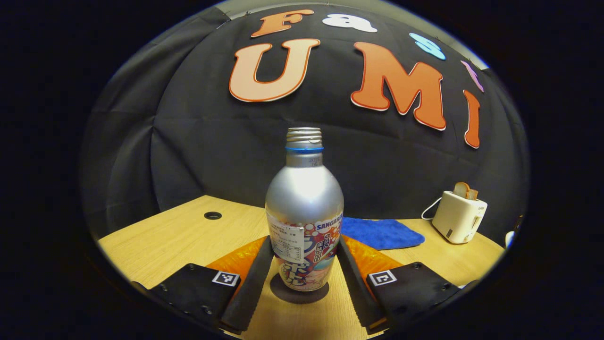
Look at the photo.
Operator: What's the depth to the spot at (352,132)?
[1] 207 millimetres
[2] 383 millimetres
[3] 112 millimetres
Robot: [2] 383 millimetres
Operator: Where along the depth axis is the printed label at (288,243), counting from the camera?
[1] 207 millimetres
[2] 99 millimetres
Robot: [2] 99 millimetres
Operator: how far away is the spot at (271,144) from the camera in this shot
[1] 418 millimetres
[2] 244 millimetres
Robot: [1] 418 millimetres
